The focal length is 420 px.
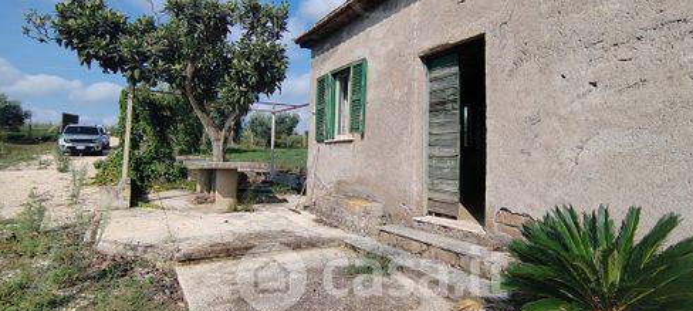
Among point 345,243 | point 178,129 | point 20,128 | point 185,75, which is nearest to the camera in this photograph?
point 345,243

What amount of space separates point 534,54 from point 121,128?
952cm

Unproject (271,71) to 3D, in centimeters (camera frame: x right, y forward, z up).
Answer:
(-174, 1000, 199)

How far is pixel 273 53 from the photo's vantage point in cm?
996

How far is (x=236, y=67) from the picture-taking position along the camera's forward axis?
9676mm

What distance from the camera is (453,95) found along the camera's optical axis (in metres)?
4.88

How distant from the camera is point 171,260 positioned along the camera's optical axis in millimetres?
4580

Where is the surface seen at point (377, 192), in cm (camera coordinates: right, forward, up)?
(45, 609, -53)

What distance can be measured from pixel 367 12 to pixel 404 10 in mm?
985

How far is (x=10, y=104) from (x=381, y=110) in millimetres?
40480

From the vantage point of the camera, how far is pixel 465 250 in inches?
155

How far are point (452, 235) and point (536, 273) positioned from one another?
2.12 metres

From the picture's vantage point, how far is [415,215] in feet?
17.3

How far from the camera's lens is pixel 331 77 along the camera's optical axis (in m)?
7.52

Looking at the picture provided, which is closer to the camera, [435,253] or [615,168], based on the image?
[615,168]

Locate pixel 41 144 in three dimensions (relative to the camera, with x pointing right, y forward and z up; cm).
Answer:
(-2030, 2954, 81)

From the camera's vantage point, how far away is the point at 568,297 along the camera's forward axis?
243 centimetres

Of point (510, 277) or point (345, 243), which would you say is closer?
point (510, 277)

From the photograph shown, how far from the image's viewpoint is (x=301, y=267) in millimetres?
4291

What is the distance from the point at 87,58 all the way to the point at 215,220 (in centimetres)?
530

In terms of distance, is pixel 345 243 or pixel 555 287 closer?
pixel 555 287

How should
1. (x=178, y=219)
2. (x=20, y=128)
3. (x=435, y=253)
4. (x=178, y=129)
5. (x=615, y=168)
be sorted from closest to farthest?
(x=615, y=168) < (x=435, y=253) < (x=178, y=219) < (x=178, y=129) < (x=20, y=128)

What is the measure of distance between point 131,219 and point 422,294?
4.98 metres
